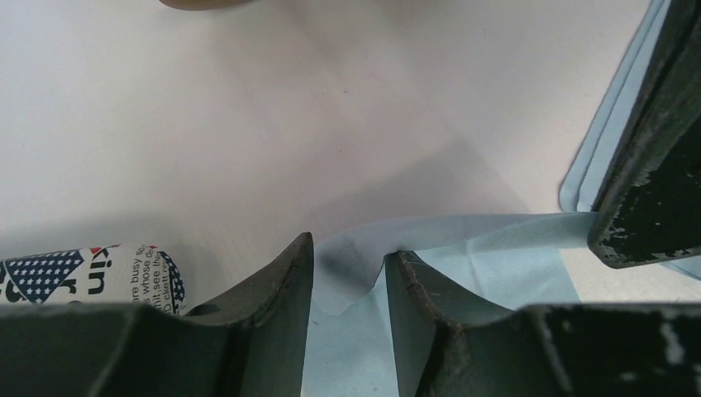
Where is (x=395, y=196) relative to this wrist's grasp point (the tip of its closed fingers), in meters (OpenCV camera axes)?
(0.023, -0.020, 0.031)

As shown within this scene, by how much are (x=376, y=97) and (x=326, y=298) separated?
4.21 inches

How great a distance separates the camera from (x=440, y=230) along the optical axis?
15.2 centimetres

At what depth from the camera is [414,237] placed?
153 mm

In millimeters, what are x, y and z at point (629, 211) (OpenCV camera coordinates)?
(65, 2, 83)

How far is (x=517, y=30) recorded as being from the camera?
0.18 m

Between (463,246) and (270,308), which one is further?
(463,246)

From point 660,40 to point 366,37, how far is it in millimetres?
144

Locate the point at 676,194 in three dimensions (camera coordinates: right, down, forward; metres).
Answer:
(0.070, -0.001, 0.076)

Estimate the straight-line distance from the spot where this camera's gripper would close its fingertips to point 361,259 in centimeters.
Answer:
1.2

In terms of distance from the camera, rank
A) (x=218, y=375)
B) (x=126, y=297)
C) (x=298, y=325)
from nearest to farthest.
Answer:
(x=218, y=375) < (x=298, y=325) < (x=126, y=297)

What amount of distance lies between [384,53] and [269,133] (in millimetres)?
76

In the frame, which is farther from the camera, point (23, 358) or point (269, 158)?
point (269, 158)

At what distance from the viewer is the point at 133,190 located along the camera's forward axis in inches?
7.93

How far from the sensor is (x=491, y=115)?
179 millimetres

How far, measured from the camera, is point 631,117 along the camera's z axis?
83 mm

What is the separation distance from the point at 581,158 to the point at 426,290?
13.0 centimetres

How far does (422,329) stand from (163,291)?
0.14m

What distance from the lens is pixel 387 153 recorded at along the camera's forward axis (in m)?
0.18

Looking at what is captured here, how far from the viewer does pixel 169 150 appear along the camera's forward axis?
0.661 ft

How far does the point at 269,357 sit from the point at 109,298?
0.13m

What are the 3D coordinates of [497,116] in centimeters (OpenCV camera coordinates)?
(7.2, -4.3, 17.9)

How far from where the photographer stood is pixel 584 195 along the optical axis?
0.17 m

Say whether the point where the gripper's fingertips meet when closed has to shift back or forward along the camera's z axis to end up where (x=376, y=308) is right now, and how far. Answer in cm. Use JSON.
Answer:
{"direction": "forward", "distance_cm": 2.5}

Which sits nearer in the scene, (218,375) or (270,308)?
(218,375)

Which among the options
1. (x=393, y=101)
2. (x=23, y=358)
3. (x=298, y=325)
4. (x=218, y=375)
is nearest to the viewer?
(x=23, y=358)

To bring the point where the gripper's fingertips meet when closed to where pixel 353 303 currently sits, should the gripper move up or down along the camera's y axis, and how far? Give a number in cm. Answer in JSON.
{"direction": "down", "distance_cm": 3.2}
